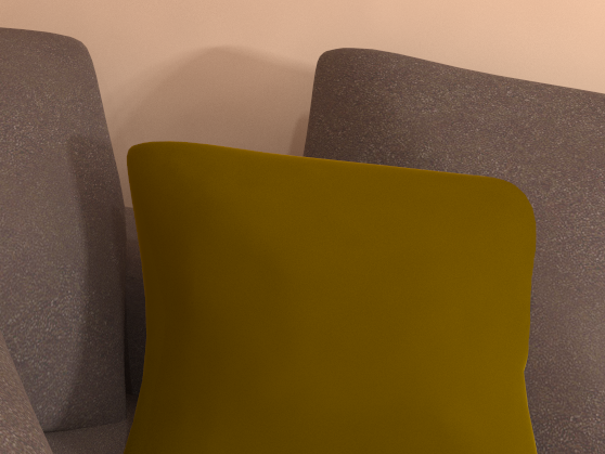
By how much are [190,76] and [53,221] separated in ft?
2.03

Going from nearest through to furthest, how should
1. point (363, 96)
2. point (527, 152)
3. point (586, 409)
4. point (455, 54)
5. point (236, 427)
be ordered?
point (236, 427), point (586, 409), point (527, 152), point (363, 96), point (455, 54)

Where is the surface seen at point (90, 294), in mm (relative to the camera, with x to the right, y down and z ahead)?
(-298, 95, 1358)

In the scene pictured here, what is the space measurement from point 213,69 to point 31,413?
0.92 m

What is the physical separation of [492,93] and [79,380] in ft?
2.41

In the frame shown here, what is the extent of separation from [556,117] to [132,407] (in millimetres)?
769

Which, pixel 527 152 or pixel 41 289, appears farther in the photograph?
pixel 527 152

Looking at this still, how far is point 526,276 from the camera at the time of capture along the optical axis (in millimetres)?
1273

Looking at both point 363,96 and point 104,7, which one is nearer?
point 363,96

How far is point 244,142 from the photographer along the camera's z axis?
185 cm

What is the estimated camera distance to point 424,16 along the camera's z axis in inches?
67.9

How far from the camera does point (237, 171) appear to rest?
1.24 m

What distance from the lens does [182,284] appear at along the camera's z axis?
123 cm

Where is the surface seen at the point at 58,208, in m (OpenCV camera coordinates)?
(-0.33, -0.02, 1.31)

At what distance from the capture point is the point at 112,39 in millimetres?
1828

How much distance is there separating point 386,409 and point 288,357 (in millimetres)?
133

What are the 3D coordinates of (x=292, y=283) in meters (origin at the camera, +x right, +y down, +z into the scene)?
(-0.01, 0.07, 1.18)

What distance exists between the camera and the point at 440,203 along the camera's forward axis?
127 cm

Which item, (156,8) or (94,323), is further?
(156,8)

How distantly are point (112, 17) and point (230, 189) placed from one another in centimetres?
73

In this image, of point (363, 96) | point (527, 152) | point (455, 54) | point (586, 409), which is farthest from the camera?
point (455, 54)

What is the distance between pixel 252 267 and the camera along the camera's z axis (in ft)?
3.90

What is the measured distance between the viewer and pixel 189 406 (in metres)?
1.20
